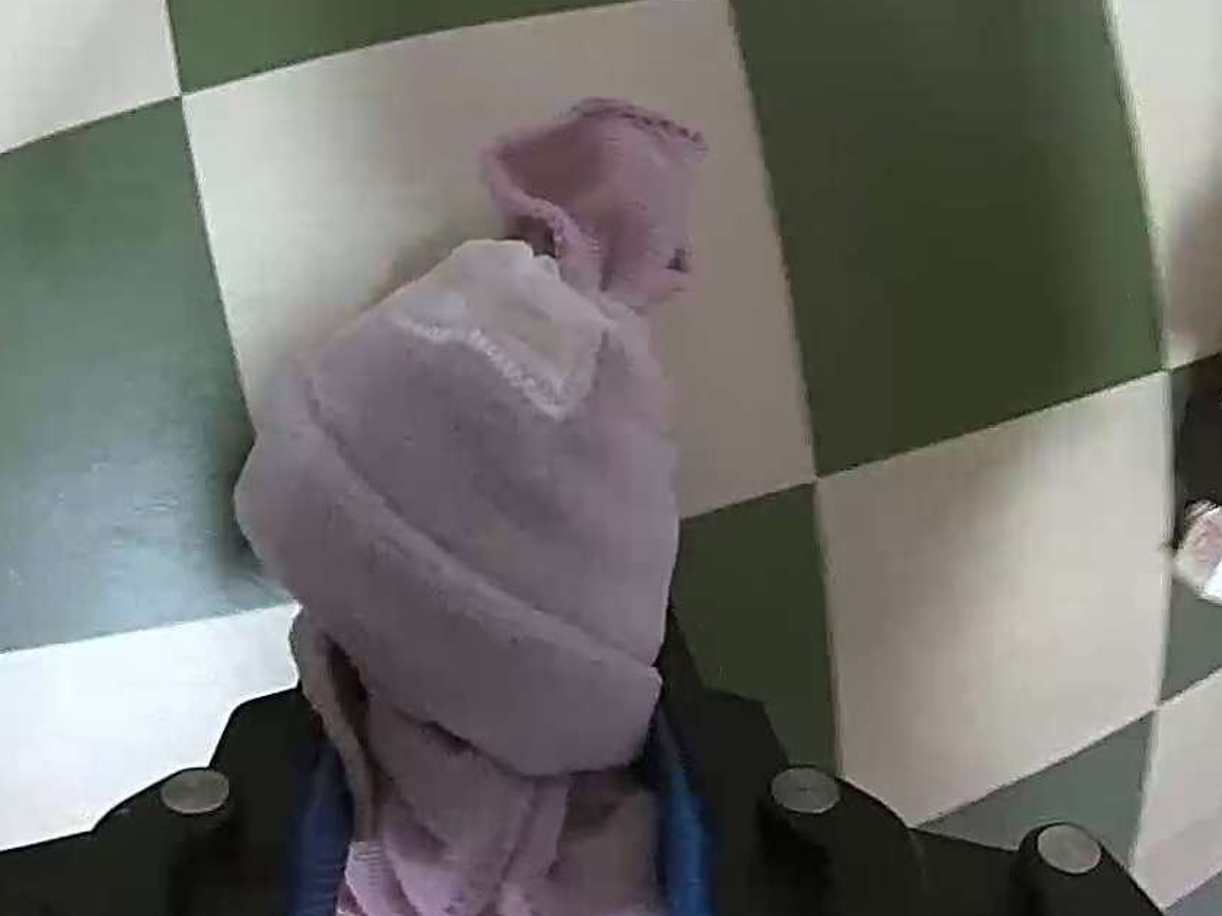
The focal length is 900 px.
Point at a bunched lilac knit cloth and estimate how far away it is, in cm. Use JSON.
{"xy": [485, 546], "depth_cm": 9.0}
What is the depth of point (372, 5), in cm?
10.9
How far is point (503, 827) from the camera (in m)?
0.09
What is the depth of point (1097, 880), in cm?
5.8
